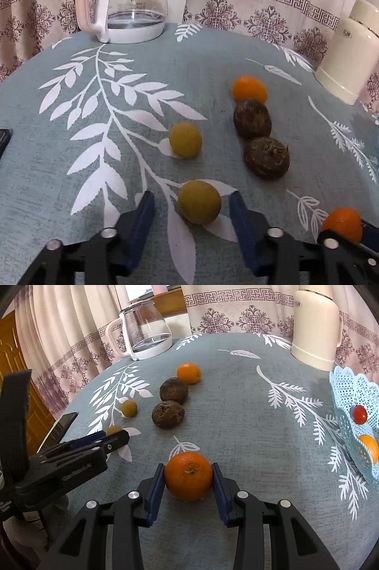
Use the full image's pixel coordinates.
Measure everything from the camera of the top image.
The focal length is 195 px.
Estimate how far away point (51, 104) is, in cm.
16.7
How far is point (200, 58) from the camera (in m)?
0.29
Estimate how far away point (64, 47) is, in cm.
26.4
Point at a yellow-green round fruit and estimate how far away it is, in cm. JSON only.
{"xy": [199, 202], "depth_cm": 11.1}
